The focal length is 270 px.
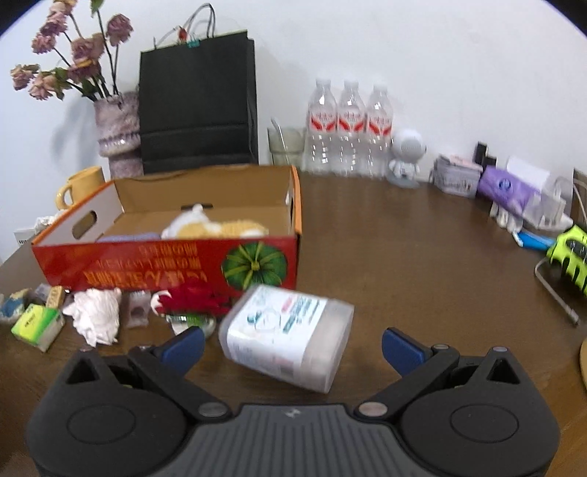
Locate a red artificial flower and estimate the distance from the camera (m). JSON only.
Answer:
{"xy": [194, 301], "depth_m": 0.197}

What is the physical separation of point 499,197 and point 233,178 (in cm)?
50.9

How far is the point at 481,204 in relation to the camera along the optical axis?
52.3 centimetres

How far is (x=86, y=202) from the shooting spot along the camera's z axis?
0.325m

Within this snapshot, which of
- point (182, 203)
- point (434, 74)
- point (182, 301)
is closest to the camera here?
point (182, 301)

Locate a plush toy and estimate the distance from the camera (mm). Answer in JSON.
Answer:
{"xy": [213, 228], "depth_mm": 260}

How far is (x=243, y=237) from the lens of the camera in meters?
0.220

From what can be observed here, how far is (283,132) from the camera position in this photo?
55.8 centimetres

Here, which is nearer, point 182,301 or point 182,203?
point 182,301

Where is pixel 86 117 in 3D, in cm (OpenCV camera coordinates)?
(-61.3, -43.2, 53.7)

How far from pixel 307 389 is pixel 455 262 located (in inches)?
10.54

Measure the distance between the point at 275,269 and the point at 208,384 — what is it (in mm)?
114

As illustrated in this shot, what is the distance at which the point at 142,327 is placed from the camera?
8.83 inches

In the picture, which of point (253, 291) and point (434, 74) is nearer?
point (253, 291)

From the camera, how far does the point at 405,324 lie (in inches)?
9.34

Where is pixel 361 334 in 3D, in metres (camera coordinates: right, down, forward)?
(0.058, 0.061, 0.229)

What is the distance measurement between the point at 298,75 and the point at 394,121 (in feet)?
0.814

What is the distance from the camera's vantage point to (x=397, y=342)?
113 mm

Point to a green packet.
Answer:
(37,325)

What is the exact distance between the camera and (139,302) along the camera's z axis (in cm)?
24.3

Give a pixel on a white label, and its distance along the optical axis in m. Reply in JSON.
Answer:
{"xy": [290, 338], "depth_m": 0.171}
